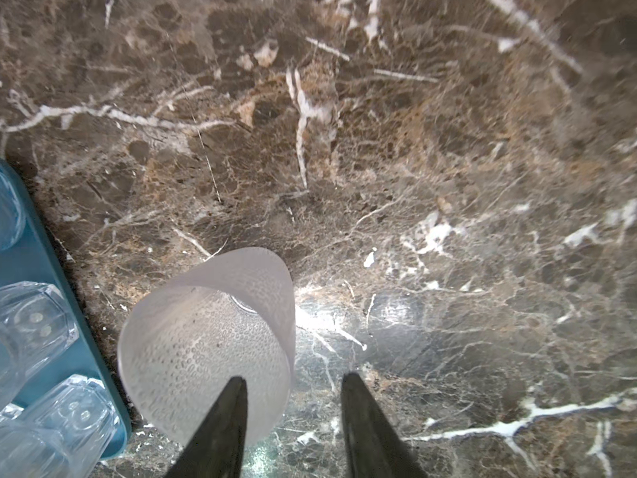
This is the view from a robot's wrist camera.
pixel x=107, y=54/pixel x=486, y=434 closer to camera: pixel x=107, y=54
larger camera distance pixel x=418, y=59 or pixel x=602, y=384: pixel x=602, y=384
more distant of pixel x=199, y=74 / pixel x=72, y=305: pixel x=72, y=305
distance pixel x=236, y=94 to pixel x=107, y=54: 9 centimetres
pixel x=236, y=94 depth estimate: 18 centimetres
